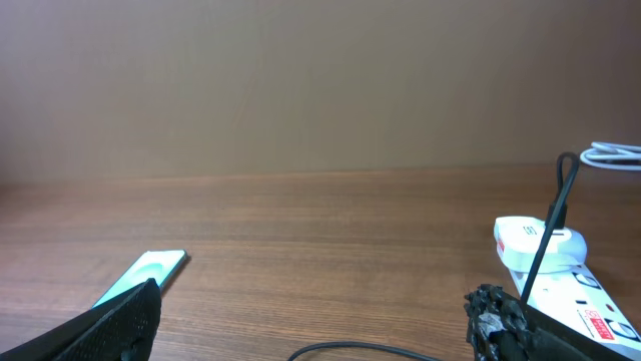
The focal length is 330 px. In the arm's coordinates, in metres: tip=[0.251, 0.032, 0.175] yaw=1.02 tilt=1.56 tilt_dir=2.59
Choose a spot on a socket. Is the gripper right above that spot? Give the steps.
Socket: pixel (551, 265)
Spot straight below the gripper: below the image
Offset right in the image ~ 0.200 m
Offset up in the image ~ 0.166 m
Image right, in the arm's axes = (cos(yaw), sin(yaw)) = (cos(1.02), sin(1.02)) = (0.523, 0.852)
Image up, in the arm's axes = (-sin(yaw), cos(yaw)) = (-0.852, 0.523)
Move = offset right * image right + offset up * image up = 0.200 * (0.523, 0.852) + 0.166 * (-0.852, 0.523) = (-0.037, 0.257) m
Target = tip + move = (0.251, 0.032) + (-0.037, 0.257) = (0.214, 0.289) m
Length of the move = sqrt((-0.037)**2 + 0.257**2) = 0.260 m
Lined up (within 0.02 m)? 0.260 >= 0.02, so no
